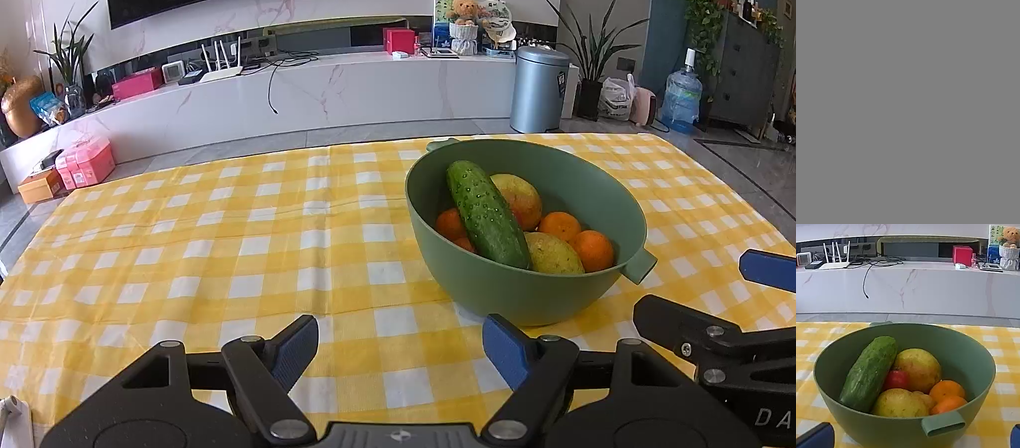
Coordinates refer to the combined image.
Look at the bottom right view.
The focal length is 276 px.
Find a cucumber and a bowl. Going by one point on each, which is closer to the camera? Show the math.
Cucumber: at (869, 373), depth ≈ 27.8 cm
Bowl: at (957, 366), depth ≈ 36.4 cm
Comparison: 27.8 < 36.4
Closer to the camera: cucumber
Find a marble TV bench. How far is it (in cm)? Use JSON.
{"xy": [891, 289], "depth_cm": 171.6}
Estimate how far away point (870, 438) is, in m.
0.25
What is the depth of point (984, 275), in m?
1.65
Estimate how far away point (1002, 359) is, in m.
0.47
